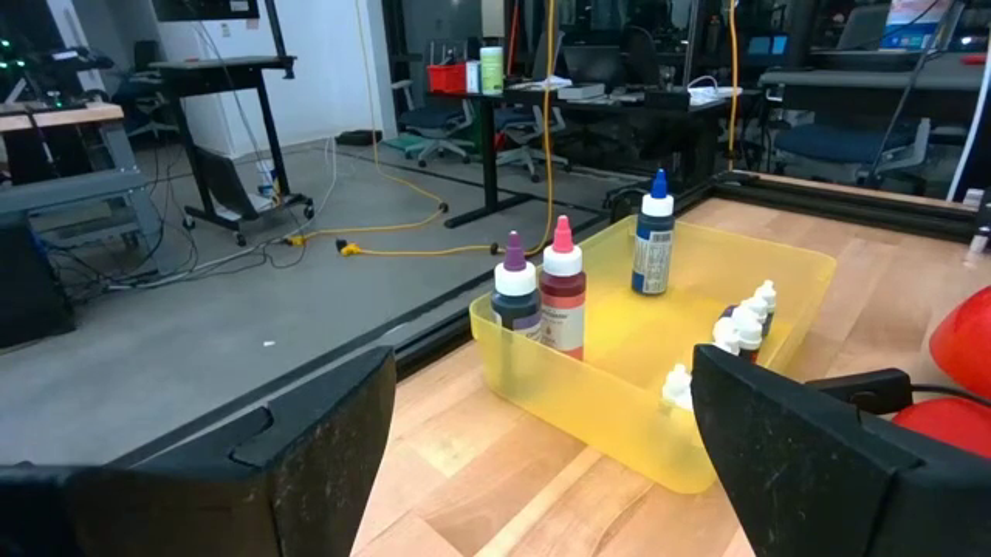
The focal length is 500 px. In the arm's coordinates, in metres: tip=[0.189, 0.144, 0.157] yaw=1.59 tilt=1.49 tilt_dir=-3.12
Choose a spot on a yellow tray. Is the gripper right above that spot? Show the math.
Yellow tray: pixel (621, 410)
Going straight down, the gripper lands: below the image
Offset right in the image ≈ 0.059 m
Offset up in the image ≈ 0.143 m
Image right, in the arm's axes = (cos(yaw), sin(yaw)) = (cos(1.59), sin(1.59)) = (-0.019, 1.000)
Image up, in the arm's axes = (-sin(yaw), cos(yaw)) = (-1.000, -0.019)
Move = offset right · image right + offset up · image up = 0.059 · (-0.019, 1.000) + 0.143 · (-1.000, -0.019) = (-0.144, 0.056) m
New position = tip + move = (0.189, 0.144) + (-0.144, 0.056) = (0.045, 0.200) m
Length of the move = √((-0.144)² + 0.056²) = 0.155 m
Lined up (within 0.02 m)? 0.155 ≥ 0.02, so no
